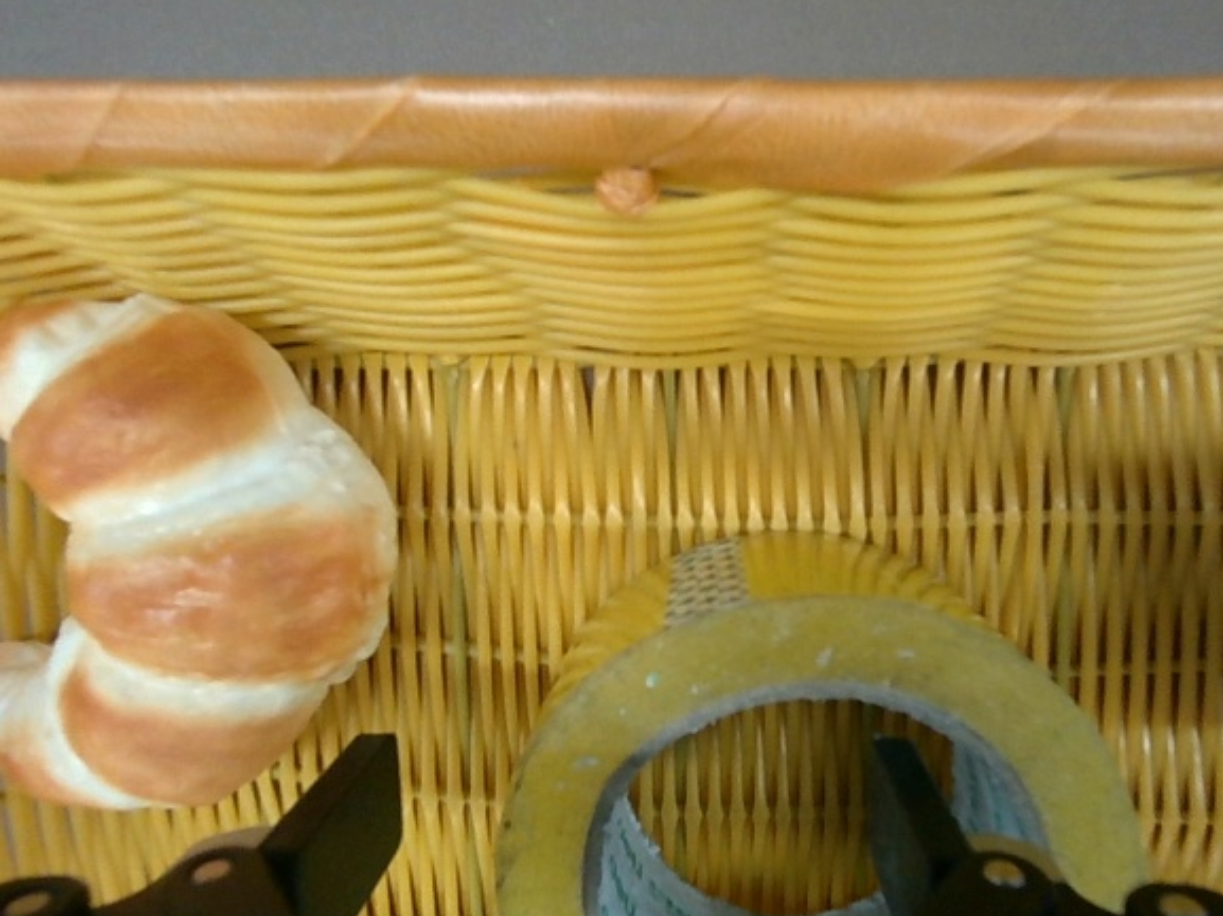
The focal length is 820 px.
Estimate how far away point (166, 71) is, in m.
0.170
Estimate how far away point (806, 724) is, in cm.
18.7
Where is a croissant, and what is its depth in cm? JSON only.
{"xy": [191, 531], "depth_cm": 13.3}
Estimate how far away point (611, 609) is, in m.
0.165
